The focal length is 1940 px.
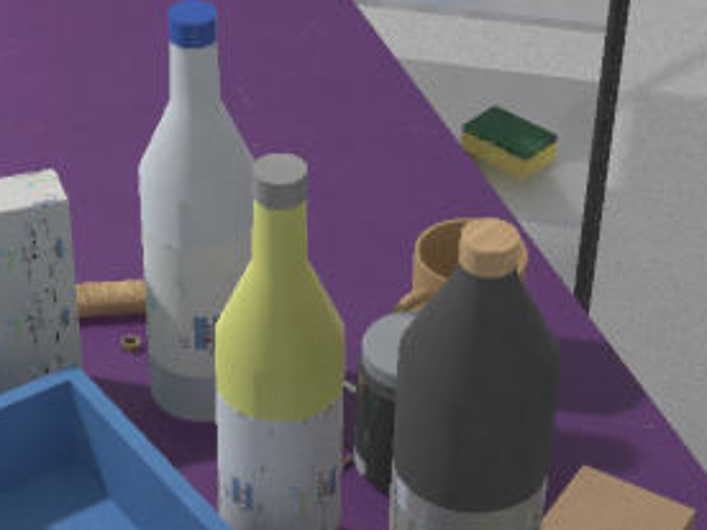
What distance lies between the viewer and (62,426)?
50.44 inches

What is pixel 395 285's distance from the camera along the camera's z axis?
1.473 metres

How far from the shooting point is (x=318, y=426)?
3.725 feet

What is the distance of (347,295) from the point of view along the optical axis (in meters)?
1.462

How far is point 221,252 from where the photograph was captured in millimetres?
1261

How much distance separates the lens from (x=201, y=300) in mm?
1280

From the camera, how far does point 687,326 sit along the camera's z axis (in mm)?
2920

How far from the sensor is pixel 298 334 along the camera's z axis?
1.097 meters
